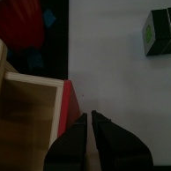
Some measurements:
**Question:** How far back from the lens is the sushi roll at (168, 31)? Use millimetres.
**Answer:** approximately 169 millimetres

**Question:** what is distance of pixel (54, 166) to the camera
Use millimetres.
**Answer:** approximately 68 millimetres

**Question:** Tell me the distance from the camera to pixel (117, 11). Use millimetres.
**Answer:** approximately 222 millimetres

**Question:** Work out how far pixel (110, 50) is from the camera's viewpoint. Use millimetres.
**Answer:** approximately 206 millimetres

**Question:** What is the direct line distance between the sushi roll at (168, 31) and pixel (110, 50)? Use millimetres.
**Answer:** approximately 74 millimetres

**Question:** Please estimate how far pixel (69, 64) lies from pixel (166, 22). Use millimetres.
**Answer:** approximately 133 millimetres

**Question:** Is pixel (151, 161) nearer to the camera than pixel (69, 64), or the other way round?
**Answer:** pixel (151, 161)

